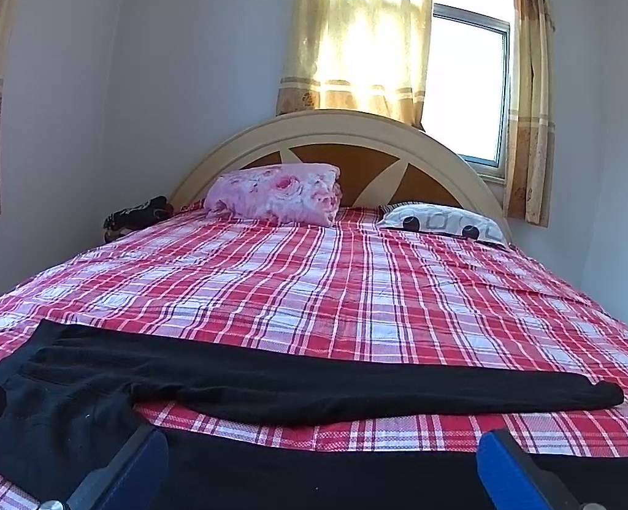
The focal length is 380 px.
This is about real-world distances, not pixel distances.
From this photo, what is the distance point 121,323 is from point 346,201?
155.0cm

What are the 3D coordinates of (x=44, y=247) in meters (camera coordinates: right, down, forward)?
(-1.323, -0.099, 1.517)

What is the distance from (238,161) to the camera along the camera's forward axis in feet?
6.444

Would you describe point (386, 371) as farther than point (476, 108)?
No

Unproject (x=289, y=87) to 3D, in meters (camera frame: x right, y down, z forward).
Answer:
(-0.129, -0.902, 1.879)

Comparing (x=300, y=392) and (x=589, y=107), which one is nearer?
(x=300, y=392)

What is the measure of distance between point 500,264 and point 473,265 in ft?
0.556

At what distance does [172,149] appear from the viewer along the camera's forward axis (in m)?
2.015

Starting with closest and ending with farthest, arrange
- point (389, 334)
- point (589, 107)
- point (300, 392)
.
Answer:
point (300, 392) → point (389, 334) → point (589, 107)

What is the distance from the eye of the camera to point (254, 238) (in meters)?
1.211

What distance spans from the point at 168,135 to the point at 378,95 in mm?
1176

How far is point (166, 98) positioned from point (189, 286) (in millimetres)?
1717

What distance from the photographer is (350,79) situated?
1858 millimetres

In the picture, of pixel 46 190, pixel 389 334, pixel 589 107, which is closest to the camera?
pixel 389 334

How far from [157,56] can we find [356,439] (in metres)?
2.334

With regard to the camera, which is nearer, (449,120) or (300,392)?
(300,392)

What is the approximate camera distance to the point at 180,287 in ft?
2.326

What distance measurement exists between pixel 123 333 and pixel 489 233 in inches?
58.60

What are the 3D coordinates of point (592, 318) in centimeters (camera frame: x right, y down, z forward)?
(72.2, 13.1, 77.2)

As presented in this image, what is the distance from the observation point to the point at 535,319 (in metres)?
0.709

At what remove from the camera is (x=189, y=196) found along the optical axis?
79.13 inches

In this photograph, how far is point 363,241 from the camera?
1.295m

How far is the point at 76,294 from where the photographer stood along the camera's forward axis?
2.094 ft
